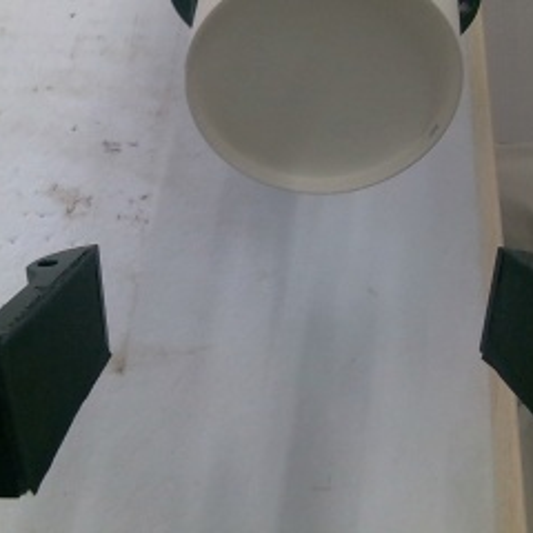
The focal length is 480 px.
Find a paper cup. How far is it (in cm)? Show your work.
Position in the image: (325, 78)
Endpoints: (187, 96), (458, 96)
Size in pixels = 458 - 187 = 271 px
Physical size ~ 5.6 cm
Distance = focal length * physical size / size in pixels = 480 * 5.6 / 271 = 9.9 cm
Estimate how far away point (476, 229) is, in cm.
20.4
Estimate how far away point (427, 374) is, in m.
0.184
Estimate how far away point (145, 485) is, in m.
0.171
